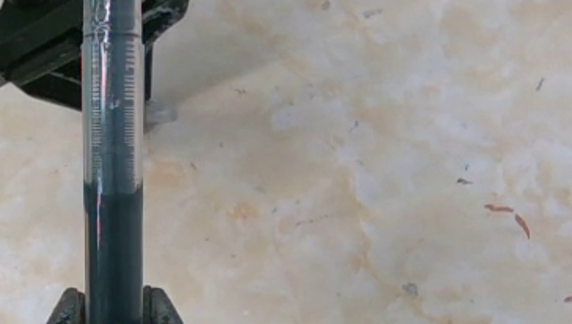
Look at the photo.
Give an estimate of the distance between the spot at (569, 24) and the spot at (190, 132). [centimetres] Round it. 19 centimetres.
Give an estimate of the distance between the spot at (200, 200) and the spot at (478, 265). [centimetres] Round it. 13 centimetres.
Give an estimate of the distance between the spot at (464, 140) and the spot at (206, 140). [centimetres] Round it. 13 centimetres.
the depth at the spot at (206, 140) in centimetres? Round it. 36 centimetres.
